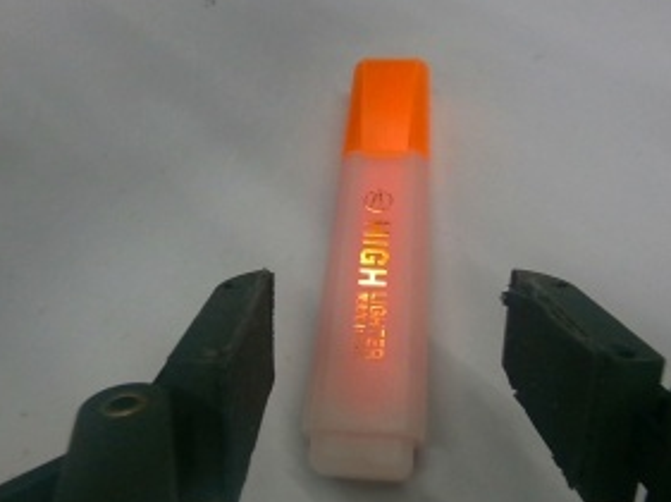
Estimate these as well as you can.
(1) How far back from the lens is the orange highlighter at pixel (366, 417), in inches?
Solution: 3.9 inches from the camera.
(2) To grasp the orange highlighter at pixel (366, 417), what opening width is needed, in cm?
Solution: Something like 2.3 centimetres.
